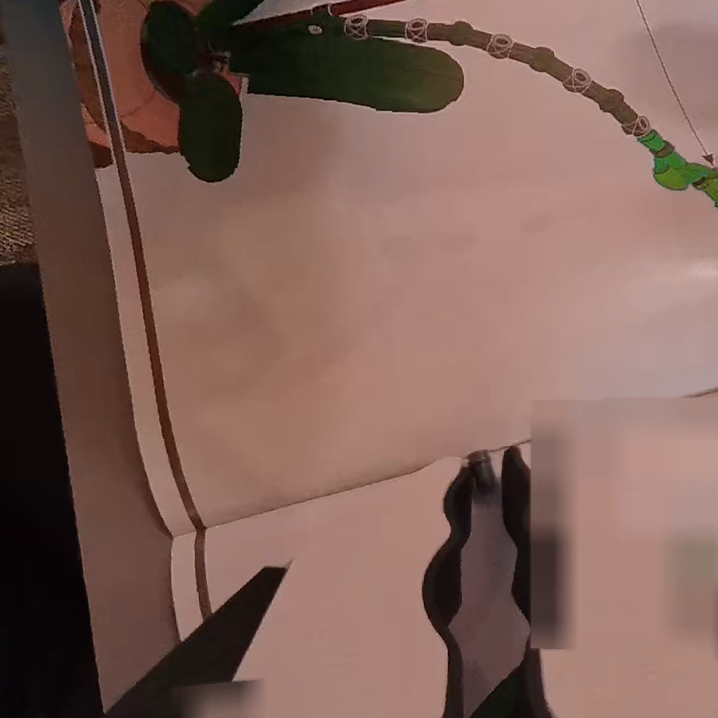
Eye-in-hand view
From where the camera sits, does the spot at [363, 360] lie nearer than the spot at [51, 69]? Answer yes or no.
Yes.

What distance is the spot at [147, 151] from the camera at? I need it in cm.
20.0 cm.

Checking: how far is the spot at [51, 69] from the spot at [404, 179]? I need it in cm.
9.9 cm.

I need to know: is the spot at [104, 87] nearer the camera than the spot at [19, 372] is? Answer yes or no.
Yes.

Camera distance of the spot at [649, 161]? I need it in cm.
17.5 cm.

